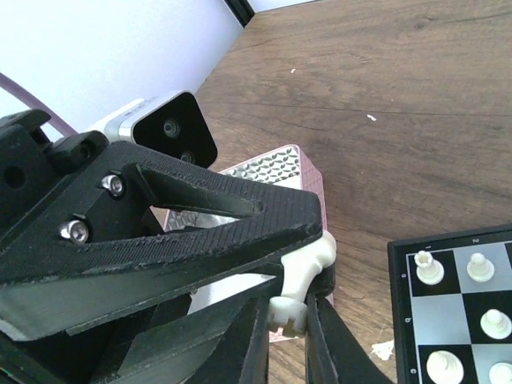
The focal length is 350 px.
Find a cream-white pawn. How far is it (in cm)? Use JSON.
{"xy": [507, 379], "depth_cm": 18.8}
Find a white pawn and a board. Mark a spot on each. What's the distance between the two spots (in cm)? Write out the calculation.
White pawn: at (479, 267), depth: about 22.1 cm
Board: at (436, 317), depth: about 22.6 cm
Gap across the image: about 4.3 cm
Depth gap = 22.6 - 22.1 = 0.5 cm
Distance = sqrt(gap across the image^2 + depth gap^2) = sqrt(4.3^2 + 0.5^2) = 4.3 cm
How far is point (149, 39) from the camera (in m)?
0.626
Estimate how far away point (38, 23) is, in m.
0.507
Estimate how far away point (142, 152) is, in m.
0.118
